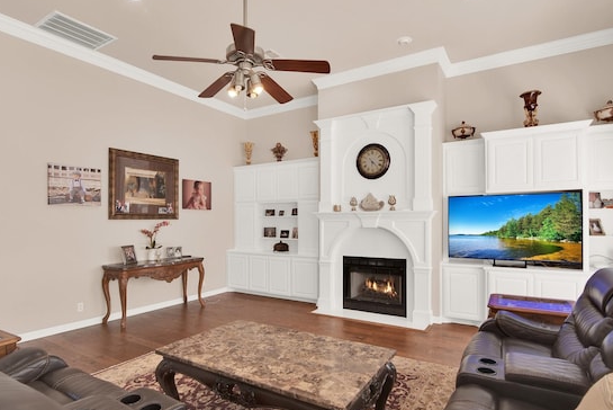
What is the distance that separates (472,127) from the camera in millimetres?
4682

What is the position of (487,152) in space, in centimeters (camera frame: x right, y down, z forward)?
(233, -67, 428)

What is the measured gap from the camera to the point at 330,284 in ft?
16.6

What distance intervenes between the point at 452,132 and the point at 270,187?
318 centimetres

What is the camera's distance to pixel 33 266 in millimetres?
4005

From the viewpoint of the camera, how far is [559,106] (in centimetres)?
429

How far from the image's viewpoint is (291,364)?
6.94 feet

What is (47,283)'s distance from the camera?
4.13 m

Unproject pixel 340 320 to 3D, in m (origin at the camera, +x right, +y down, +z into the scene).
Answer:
(0.48, 1.63, 4.67)

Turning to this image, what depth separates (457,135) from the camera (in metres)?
4.69

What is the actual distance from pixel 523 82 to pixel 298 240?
4.08 m

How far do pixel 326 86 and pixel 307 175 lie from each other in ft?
4.76

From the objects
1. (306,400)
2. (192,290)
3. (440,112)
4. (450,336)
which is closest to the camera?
(306,400)

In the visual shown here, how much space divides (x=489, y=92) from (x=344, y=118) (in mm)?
2044

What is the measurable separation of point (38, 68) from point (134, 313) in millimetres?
3386

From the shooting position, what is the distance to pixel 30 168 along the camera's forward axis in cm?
402

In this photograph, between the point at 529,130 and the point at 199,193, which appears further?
the point at 199,193

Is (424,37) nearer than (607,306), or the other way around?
(607,306)

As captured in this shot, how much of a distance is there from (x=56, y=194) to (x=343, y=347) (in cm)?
398

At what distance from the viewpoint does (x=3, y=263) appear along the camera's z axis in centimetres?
378

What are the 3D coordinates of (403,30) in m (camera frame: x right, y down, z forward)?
(1.14, -2.04, 4.00)

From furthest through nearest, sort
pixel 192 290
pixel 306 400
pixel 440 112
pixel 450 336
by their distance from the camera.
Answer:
pixel 192 290, pixel 440 112, pixel 450 336, pixel 306 400
